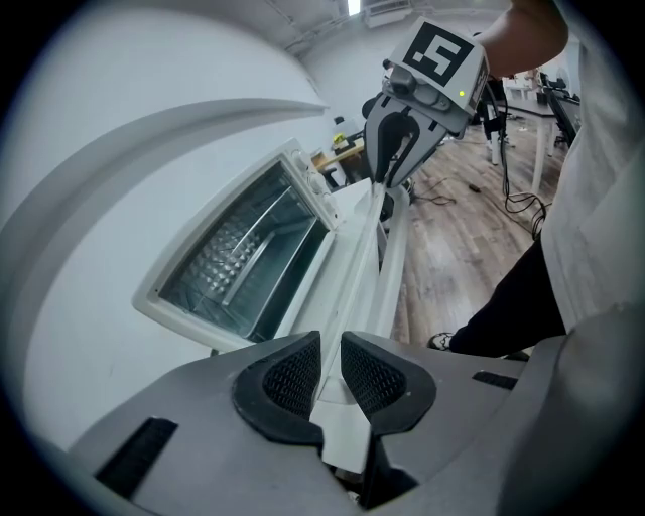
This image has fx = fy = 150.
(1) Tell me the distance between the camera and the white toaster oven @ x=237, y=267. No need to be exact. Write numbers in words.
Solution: Seventeen inches.
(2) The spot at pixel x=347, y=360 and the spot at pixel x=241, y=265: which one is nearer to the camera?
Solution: The spot at pixel x=347, y=360.
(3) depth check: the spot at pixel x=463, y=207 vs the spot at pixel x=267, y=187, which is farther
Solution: The spot at pixel x=463, y=207.
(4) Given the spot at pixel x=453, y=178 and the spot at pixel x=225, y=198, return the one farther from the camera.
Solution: The spot at pixel x=453, y=178.
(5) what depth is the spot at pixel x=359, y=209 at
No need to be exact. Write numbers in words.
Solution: Nineteen inches.
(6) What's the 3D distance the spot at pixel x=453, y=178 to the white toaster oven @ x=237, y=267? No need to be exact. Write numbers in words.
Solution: Ninety-one inches.
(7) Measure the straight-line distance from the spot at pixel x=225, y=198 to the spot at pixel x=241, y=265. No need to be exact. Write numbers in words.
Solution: Twelve inches.
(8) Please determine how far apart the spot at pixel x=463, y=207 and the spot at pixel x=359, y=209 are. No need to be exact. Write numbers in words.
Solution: Fifty-six inches.
